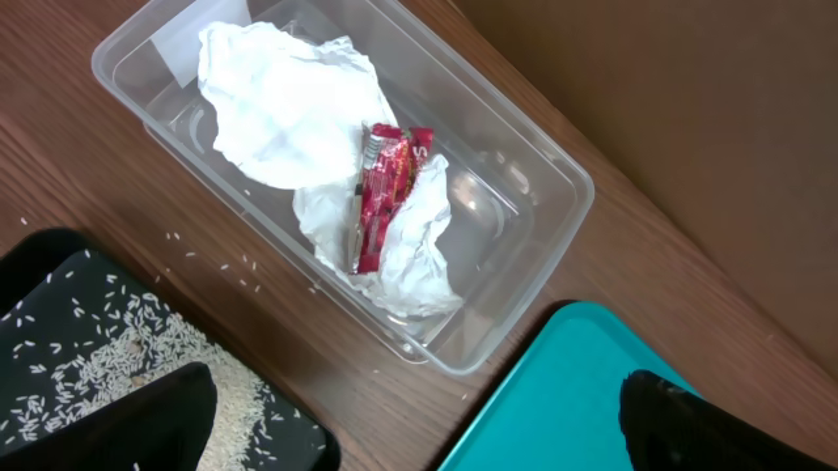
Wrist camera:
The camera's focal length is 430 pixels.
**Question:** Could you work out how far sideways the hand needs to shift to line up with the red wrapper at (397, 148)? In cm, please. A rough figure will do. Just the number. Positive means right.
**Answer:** -2

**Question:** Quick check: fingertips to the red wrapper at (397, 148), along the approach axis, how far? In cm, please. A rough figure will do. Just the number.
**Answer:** 29

